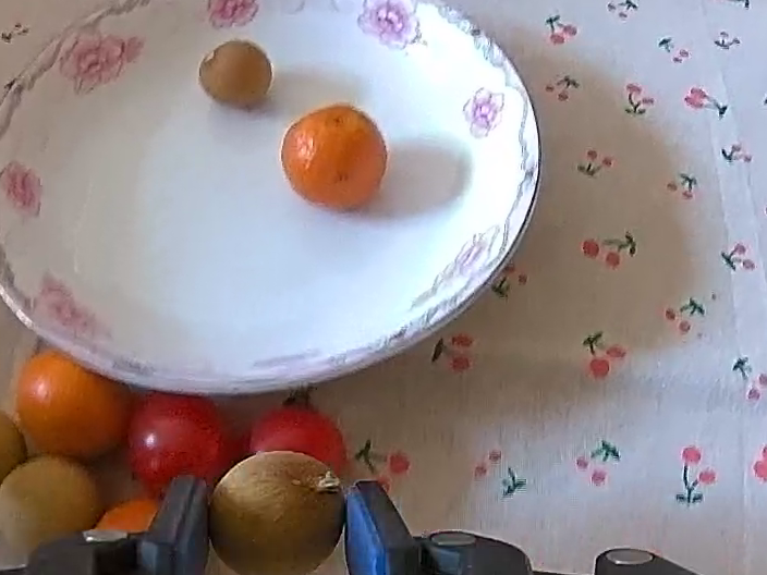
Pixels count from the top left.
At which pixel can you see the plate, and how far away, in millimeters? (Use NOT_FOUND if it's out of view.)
(92, 306), 247mm

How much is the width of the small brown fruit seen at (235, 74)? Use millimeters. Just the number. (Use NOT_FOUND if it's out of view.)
26

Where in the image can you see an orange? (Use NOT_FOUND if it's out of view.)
(333, 156)

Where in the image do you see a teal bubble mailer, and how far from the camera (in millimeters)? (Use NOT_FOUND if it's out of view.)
NOT_FOUND

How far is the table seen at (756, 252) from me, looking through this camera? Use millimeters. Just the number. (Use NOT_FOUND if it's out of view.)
247

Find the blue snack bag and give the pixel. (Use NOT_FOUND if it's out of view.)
NOT_FOUND

